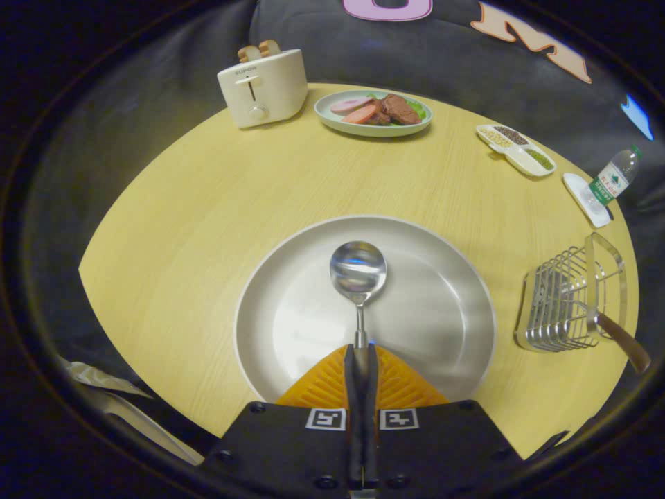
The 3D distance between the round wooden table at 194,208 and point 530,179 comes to 53.4 cm.
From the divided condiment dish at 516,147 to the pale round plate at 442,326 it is 40.7 cm.
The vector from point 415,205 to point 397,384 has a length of 22.3 cm.
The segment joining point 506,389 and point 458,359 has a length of 8.9 cm.
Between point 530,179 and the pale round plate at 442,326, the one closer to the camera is the pale round plate at 442,326.
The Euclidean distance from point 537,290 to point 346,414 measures 21.5 cm.
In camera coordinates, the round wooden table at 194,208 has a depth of 28.1 cm.
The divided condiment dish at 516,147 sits 28.1 cm from the camera.
